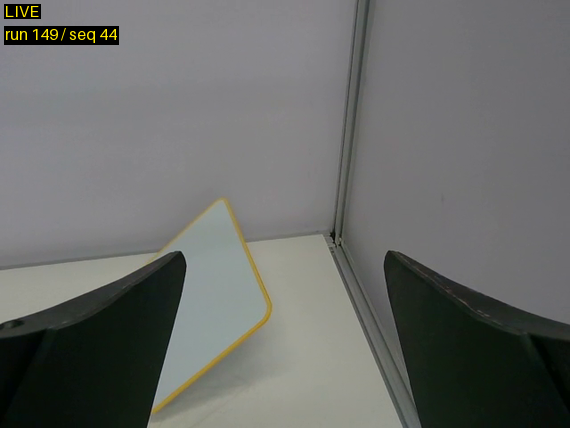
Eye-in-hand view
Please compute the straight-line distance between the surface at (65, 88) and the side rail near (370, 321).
78 centimetres

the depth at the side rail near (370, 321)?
75 centimetres

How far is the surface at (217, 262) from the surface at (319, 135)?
40 centimetres

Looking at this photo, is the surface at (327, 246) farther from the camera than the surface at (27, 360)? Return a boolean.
true

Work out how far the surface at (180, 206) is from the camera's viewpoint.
88 centimetres

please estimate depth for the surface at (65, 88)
68 centimetres

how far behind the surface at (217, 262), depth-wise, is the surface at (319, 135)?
19 centimetres

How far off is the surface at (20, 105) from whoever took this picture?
68 centimetres

